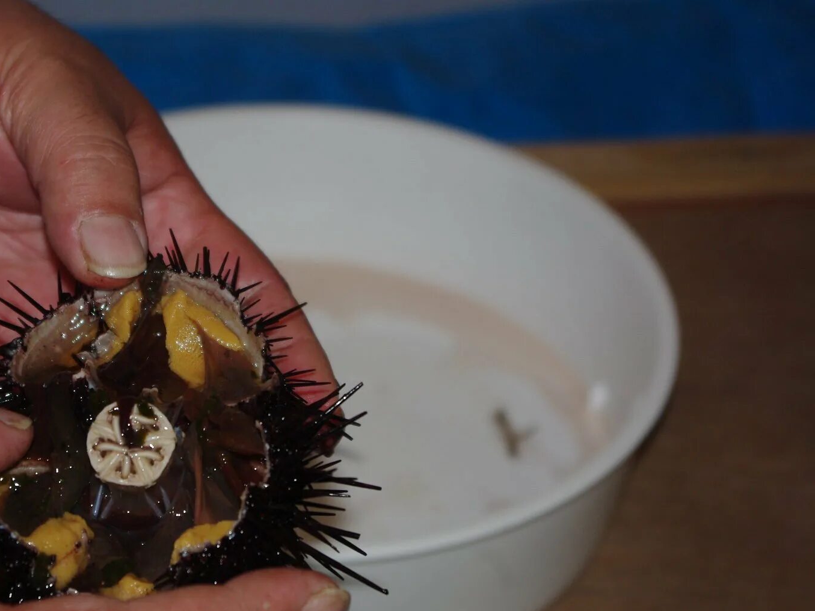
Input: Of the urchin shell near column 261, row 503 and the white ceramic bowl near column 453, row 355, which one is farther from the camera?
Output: The white ceramic bowl.
